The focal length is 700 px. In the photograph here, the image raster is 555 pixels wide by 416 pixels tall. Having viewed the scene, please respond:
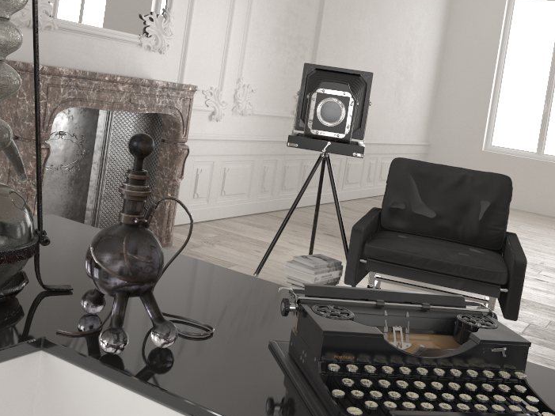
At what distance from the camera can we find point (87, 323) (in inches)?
44.3

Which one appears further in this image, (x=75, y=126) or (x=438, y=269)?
(x=75, y=126)

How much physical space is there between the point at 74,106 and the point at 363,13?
523 cm

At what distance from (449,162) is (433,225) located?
7.29 m

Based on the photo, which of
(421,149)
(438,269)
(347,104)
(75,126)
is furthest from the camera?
(421,149)

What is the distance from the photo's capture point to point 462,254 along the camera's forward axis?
4.01m

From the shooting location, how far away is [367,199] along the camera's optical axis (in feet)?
31.6

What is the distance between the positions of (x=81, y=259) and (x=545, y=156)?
34.8ft

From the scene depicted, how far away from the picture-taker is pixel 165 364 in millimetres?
1021

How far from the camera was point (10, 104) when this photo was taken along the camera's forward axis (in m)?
4.10

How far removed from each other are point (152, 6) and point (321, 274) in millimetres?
2621

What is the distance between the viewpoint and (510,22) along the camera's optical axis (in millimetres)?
11068

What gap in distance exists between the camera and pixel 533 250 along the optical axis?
763 cm

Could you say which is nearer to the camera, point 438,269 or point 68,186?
point 438,269

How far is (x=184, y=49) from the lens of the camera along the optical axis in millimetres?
5717

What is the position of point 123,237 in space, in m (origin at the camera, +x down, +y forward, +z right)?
(0.04, 1.04, -0.23)

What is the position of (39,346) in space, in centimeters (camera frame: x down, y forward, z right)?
(20, 105, -35)

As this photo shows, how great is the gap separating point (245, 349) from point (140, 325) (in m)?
0.18

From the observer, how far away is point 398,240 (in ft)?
13.7

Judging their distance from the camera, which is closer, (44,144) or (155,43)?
(44,144)

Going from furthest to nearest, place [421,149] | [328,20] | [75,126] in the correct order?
1. [421,149]
2. [328,20]
3. [75,126]

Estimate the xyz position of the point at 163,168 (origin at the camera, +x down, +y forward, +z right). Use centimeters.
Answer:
(-30, 528, -86)

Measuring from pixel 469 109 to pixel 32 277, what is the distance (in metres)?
10.8
